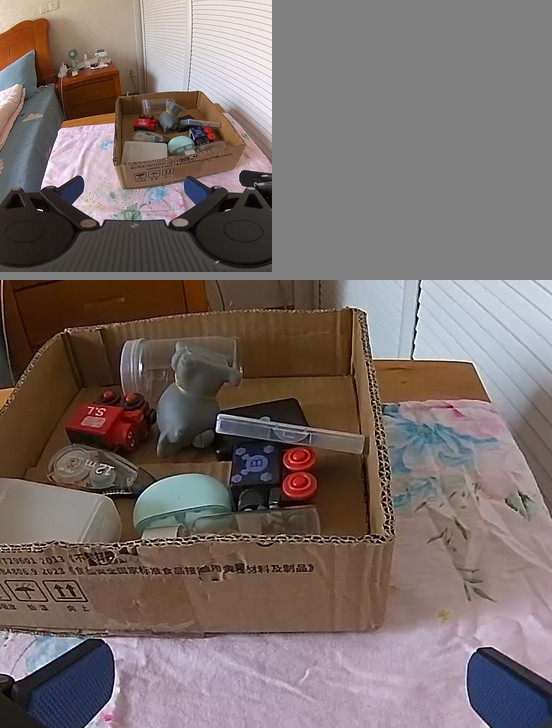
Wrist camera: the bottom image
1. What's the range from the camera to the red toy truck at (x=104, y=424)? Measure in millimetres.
369
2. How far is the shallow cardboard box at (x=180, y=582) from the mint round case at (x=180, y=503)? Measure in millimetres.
72
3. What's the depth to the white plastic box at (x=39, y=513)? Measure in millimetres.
293
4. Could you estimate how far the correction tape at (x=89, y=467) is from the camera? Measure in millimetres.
353
